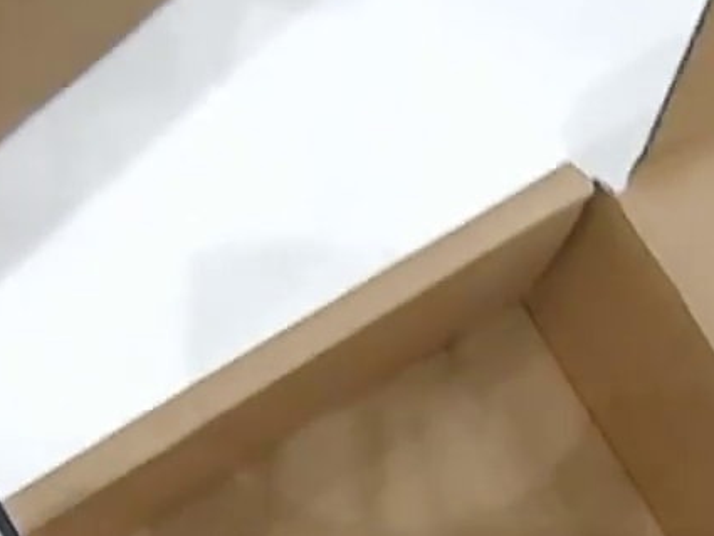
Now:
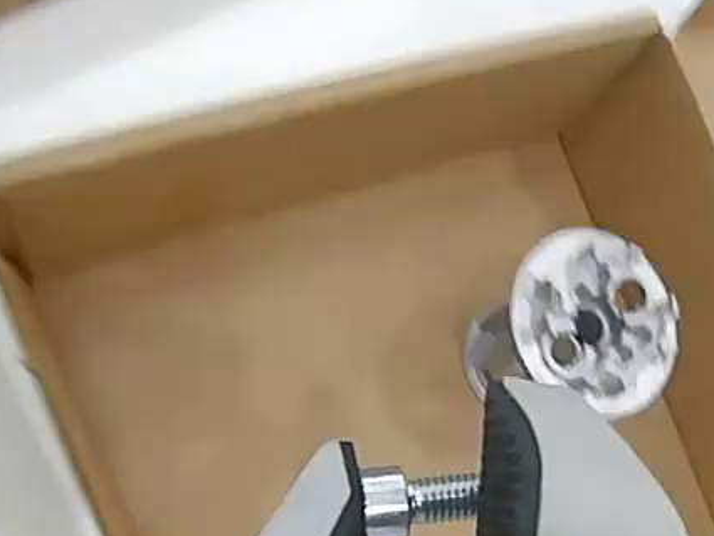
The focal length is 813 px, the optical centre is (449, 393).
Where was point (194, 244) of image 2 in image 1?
out of view
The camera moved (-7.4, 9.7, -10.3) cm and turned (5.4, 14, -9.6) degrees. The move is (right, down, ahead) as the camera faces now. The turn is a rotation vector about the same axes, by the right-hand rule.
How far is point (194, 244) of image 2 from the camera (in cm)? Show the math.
In image 1: out of view, so can't triangulate
Depth: about 26.3 cm
